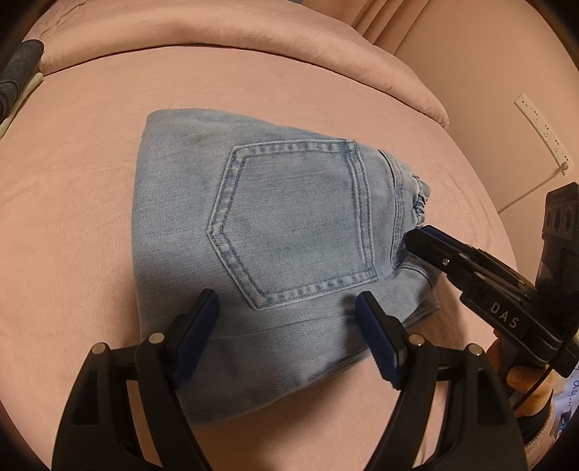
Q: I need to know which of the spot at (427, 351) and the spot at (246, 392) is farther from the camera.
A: The spot at (246, 392) sits farther back.
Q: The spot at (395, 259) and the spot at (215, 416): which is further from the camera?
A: The spot at (395, 259) lies farther out.
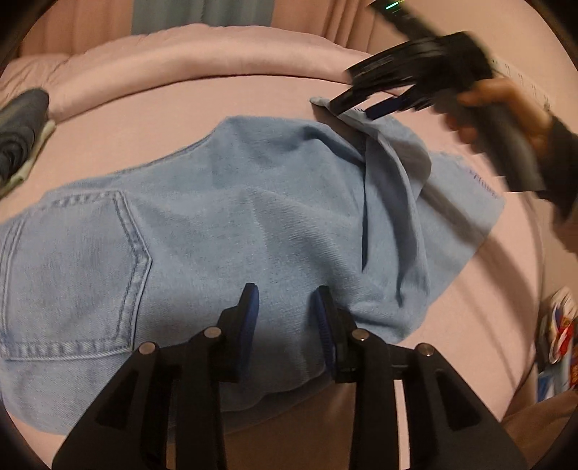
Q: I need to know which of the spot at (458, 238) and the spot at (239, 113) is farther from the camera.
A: The spot at (239, 113) sits farther back.
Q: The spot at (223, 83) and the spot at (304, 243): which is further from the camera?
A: The spot at (223, 83) lies farther out.
